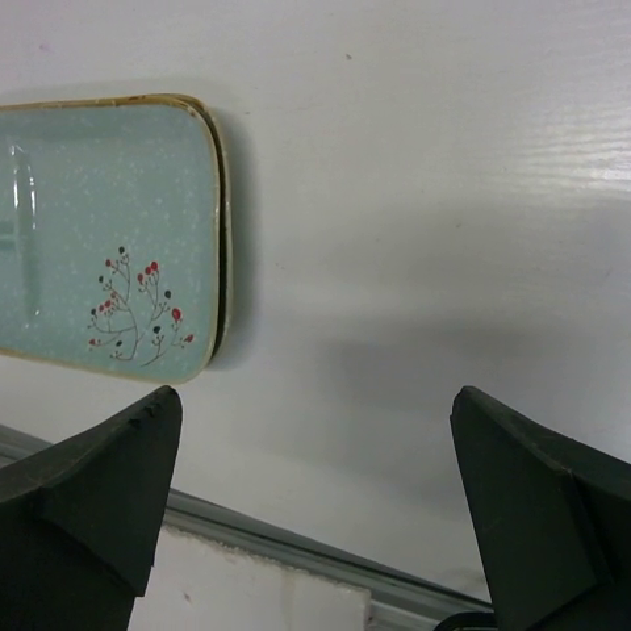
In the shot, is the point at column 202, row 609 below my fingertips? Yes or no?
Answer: Yes
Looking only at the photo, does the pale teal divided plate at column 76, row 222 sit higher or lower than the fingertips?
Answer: Higher
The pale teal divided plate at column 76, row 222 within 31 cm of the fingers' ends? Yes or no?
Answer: Yes
